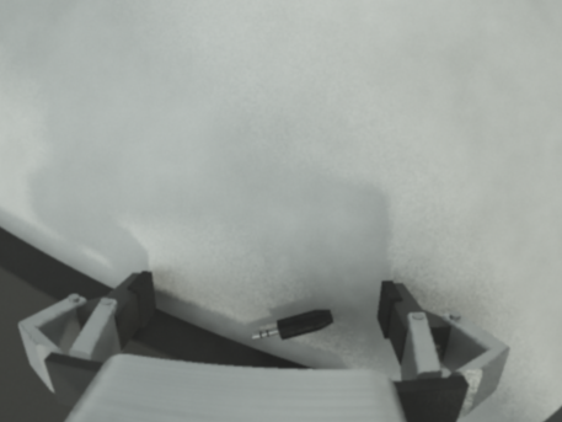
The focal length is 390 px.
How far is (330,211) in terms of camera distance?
0.17 meters

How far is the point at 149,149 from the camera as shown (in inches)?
6.54

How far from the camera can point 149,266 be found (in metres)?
0.18

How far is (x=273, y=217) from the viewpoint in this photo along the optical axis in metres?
0.17

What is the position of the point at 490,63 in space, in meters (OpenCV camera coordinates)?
(0.095, -0.066, 0.150)

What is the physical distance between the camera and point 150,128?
0.16 m

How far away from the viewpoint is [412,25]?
14.8 cm

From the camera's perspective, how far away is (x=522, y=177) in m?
0.16

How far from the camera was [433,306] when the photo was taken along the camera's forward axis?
0.18 m

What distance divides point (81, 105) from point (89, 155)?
0.02 metres

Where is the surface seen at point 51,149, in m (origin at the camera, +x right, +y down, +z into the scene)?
(-0.114, -0.029, 0.168)

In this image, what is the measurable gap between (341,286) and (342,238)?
2.3 cm
